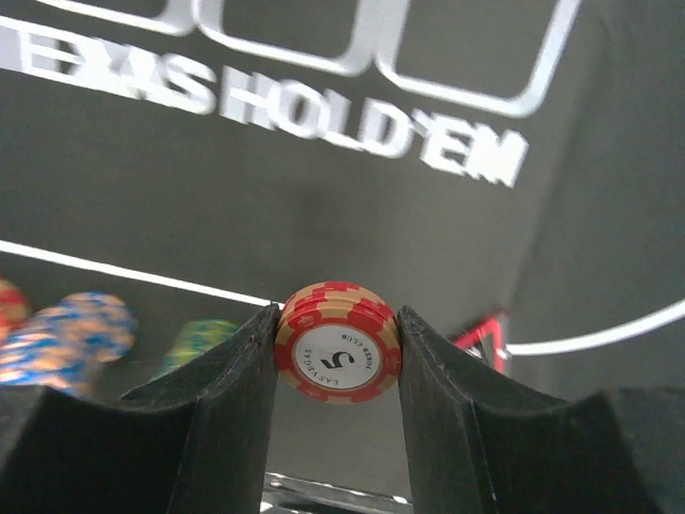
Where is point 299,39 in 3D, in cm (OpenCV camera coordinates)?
(-1.9, -9.7, 18.2)

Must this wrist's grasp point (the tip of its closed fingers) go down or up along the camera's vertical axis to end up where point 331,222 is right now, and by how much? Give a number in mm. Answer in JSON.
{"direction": "up", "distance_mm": 40}

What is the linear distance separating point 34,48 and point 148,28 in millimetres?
55

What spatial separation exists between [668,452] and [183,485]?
6.1 centimetres

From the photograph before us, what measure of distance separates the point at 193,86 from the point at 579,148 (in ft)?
0.59

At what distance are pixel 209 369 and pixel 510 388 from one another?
0.199 ft

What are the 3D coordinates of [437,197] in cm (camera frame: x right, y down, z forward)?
(4.6, -3.1, 20.6)

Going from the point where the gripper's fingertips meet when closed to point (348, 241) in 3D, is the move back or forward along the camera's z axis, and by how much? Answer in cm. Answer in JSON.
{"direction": "forward", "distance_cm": 6.9}

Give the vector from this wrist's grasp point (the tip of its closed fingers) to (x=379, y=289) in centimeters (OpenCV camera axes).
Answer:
(2.1, -0.4, 7.8)

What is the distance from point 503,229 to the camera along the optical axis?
21.0 cm

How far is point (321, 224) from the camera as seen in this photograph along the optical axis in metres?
0.21

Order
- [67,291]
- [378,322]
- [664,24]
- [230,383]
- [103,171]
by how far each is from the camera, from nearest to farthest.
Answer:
[230,383] → [378,322] → [664,24] → [103,171] → [67,291]

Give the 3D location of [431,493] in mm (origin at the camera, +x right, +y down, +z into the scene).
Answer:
(19, 51, 91)

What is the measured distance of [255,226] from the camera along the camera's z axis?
217 mm

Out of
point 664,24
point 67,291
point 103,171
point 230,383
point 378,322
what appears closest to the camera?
point 230,383

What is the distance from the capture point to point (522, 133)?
19.2cm

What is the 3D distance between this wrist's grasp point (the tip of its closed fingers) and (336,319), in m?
0.03

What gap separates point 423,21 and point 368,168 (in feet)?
0.22

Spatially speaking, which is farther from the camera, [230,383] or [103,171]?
[103,171]

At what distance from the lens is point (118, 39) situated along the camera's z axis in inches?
7.31

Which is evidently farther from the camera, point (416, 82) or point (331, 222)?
point (331, 222)

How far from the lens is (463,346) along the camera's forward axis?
234 millimetres

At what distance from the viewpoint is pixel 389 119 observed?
0.633 feet

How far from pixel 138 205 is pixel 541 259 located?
0.689ft

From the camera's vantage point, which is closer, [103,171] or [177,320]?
[103,171]

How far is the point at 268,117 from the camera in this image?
0.20 metres

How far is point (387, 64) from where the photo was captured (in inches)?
7.23
